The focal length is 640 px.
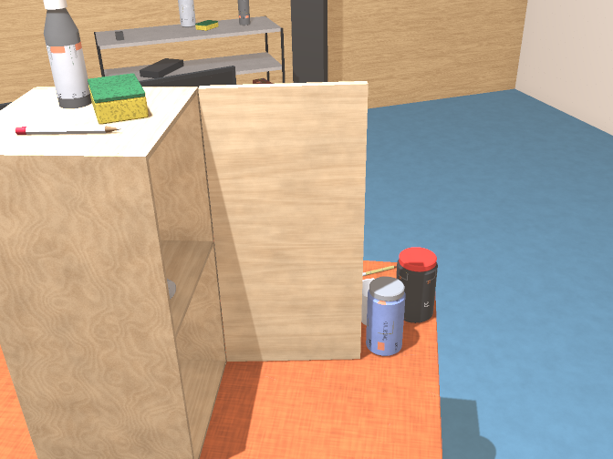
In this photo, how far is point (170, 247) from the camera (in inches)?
44.32

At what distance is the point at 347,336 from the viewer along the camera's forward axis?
125.7 cm

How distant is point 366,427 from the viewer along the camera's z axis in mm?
1133

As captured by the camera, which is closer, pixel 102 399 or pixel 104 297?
pixel 104 297

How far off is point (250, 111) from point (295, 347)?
0.493 m

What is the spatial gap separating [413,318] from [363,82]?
57.4cm

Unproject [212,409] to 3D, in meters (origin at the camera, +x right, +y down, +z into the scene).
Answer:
(-0.172, 0.331, 1.174)

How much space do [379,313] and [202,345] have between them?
1.167 ft

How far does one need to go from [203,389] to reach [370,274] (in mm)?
527

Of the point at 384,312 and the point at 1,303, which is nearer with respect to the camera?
the point at 1,303

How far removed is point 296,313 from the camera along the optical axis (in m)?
1.228

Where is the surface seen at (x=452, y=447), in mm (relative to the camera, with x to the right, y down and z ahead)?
(453, 675, 1989)

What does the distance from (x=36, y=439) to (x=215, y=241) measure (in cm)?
43.8

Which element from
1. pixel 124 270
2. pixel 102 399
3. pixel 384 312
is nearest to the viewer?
pixel 124 270

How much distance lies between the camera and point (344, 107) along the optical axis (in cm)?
102.5

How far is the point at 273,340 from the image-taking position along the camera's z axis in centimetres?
125.9

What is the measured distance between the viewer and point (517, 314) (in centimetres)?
256.4

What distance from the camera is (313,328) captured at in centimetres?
124.6

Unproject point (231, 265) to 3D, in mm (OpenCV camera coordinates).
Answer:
(-138, 66, 1171)

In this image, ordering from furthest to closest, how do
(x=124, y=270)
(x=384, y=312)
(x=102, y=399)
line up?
(x=384, y=312) → (x=102, y=399) → (x=124, y=270)

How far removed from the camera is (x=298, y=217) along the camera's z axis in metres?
1.123

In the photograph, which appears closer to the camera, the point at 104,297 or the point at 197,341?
the point at 104,297

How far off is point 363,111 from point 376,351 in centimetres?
51.0
